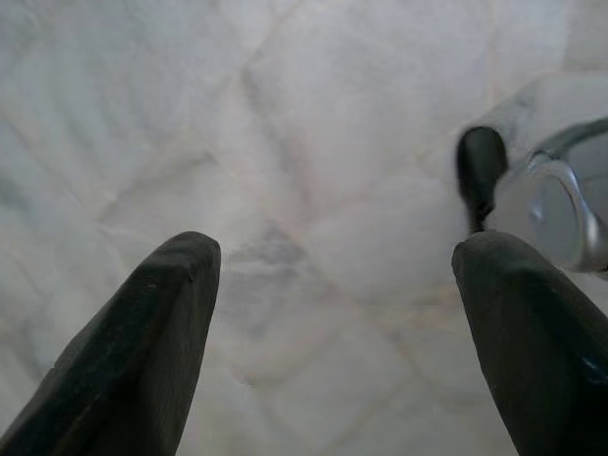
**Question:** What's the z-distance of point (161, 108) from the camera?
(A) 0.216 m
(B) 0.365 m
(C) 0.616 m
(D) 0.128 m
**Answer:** C

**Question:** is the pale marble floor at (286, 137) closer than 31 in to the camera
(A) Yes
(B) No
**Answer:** A

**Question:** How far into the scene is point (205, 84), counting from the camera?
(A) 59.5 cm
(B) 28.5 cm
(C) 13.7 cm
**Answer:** A

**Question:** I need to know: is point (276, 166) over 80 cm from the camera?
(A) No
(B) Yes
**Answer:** A

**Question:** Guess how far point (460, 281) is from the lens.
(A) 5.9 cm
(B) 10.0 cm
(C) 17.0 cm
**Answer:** B

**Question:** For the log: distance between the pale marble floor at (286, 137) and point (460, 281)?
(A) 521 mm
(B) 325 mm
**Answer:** A

